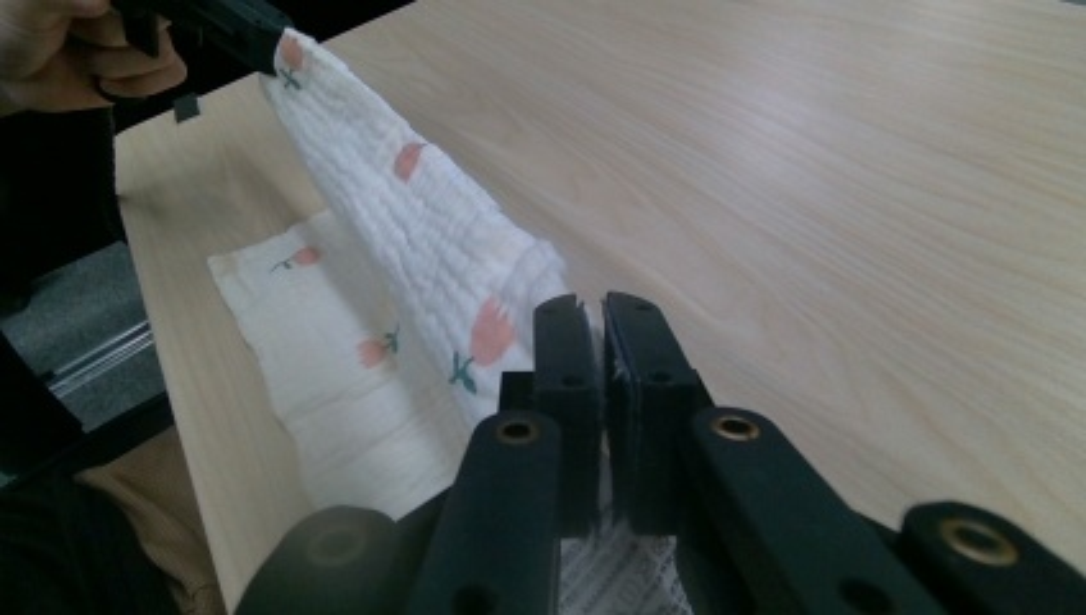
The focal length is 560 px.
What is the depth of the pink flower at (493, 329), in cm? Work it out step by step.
Physical size ≈ 1.6 cm
Edge pixels: (493, 298), (493, 362)
Size in pixels = 362 - 298 = 64 px
Depth = focal length * physical size / size in pixels = 560 * 1.6 / 64 = 14.0 cm
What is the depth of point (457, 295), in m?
0.152
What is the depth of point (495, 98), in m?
0.414
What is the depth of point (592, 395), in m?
0.077
